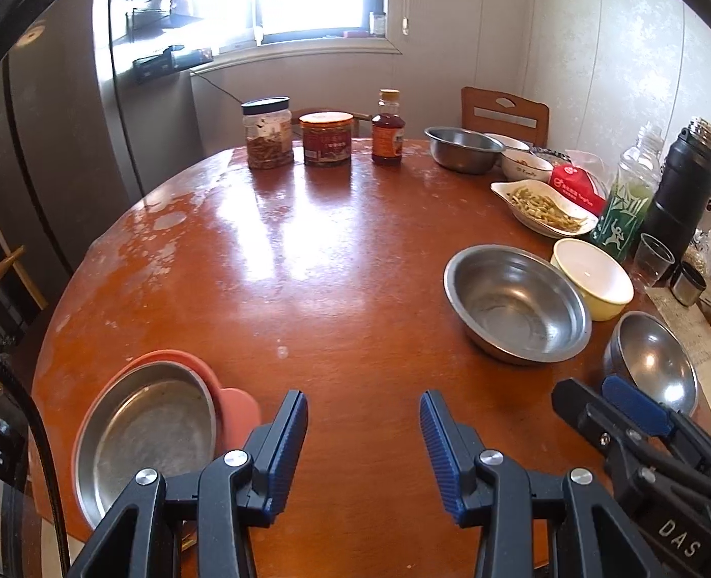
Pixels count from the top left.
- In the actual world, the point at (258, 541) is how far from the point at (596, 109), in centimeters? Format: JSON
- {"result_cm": 139.2}
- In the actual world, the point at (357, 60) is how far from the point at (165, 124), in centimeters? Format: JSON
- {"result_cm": 82.8}
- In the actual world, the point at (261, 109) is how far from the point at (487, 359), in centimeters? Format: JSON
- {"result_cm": 55.7}
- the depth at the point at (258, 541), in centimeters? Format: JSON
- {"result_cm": 14.6}
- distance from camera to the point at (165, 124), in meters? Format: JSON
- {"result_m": 0.891}
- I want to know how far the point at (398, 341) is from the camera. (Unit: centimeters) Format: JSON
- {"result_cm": 26.9}
